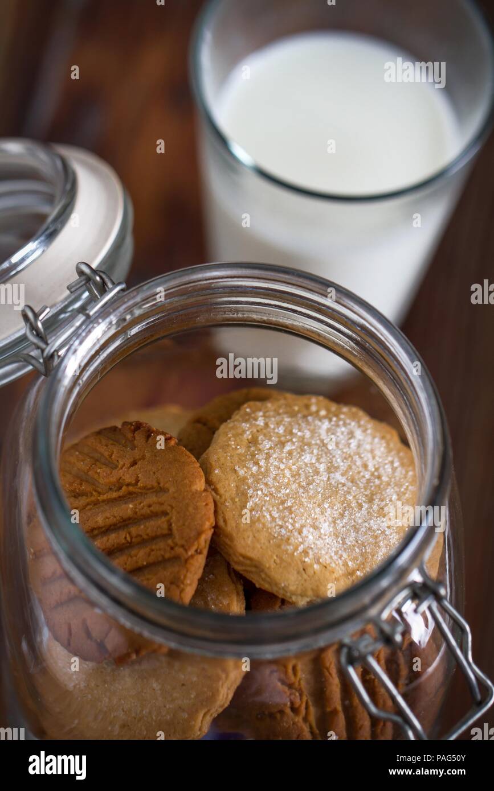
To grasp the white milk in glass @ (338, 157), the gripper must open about 3.5 inches.
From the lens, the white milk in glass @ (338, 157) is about 17.4 inches away.
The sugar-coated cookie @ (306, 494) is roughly 2.1 inches across.
